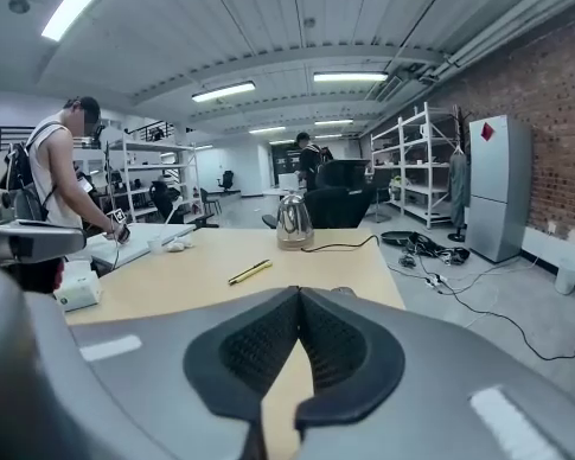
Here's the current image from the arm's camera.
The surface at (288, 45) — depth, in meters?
1.725 meters from the camera.

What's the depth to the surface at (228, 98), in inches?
About 133.4 inches.

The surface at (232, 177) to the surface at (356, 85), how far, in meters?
About 4.175 meters.

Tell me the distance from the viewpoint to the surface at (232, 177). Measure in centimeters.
The camera is 520.4 centimeters from the surface at (232, 177).

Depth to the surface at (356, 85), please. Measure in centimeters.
The depth is 297.0 centimeters.

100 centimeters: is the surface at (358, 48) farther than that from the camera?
Yes

